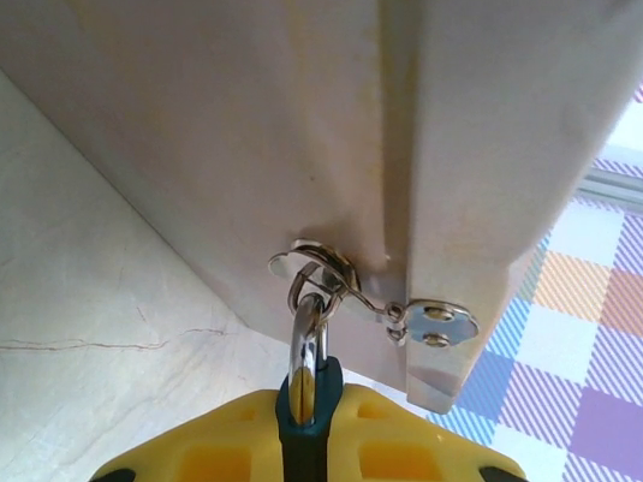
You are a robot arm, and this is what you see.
Please identify which of the spot at (102, 123) and the spot at (601, 478) is nearest the camera. Answer in a sentence.
Of the spot at (601, 478) and the spot at (102, 123), the one nearer the lens is the spot at (102, 123).

How much is the distance from the spot at (316, 356) to the spot at (603, 66) (centimetres)? Answer in a sentence.
The spot at (316, 356) and the spot at (603, 66) are 6.3 centimetres apart.

From where the camera sits, does the spot at (41, 303) lie nearer than the spot at (603, 66)?
no

Depth to the bright curved metal shackle located at (308, 315), please. (Unit: centimetres) Answer in a sentence.
The bright curved metal shackle located at (308, 315) lies at roughly 8.5 centimetres from the camera.

